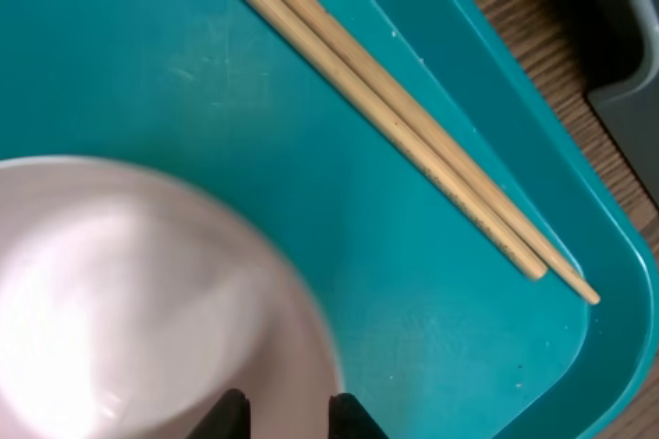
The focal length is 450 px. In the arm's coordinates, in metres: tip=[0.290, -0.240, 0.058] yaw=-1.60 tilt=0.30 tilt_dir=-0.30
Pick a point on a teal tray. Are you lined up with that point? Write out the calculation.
Teal tray: at (456, 347)
Going straight down, the gripper lands at: (274, 328)
Offset right in the image: about 0.066 m
Offset up in the image: about -0.011 m
Image right, in the arm's axes = (cos(yaw), sin(yaw)) = (cos(-1.60), sin(-1.60)) = (-0.029, -1.000)
Image up, in the arm's axes = (-sin(yaw), cos(yaw)) = (1.000, -0.029)
Move = offset right * image right + offset up * image up = 0.066 * (-0.029, -1.000) + (-0.011) * (1.000, -0.029) = (-0.013, -0.066) m
Target = tip + move = (0.290, -0.240) + (-0.013, -0.066) = (0.277, -0.306) m
Distance to move = sqrt((-0.013)^2 + (-0.066)^2) = 0.067 m
Lined up (within 0.02 m)? 0.067 >= 0.02, so no
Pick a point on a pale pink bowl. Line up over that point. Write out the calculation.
Pale pink bowl: at (82, 321)
Going straight down, the gripper lands at: (274, 328)
Offset right in the image: about -0.059 m
Offset up in the image: about 0.004 m
Image right, in the arm's axes = (cos(yaw), sin(yaw)) = (cos(-1.60), sin(-1.60)) = (-0.029, -1.000)
Image up, in the arm's axes = (-sin(yaw), cos(yaw)) = (1.000, -0.029)
Move = offset right * image right + offset up * image up = -0.059 * (-0.029, -1.000) + 0.004 * (1.000, -0.029) = (0.006, 0.059) m
Target = tip + move = (0.290, -0.240) + (0.006, 0.059) = (0.296, -0.181) m
Distance to move = sqrt(0.006^2 + 0.059^2) = 0.059 m
Lined up before the move (within 0.02 m)? 0.059 >= 0.02, so no
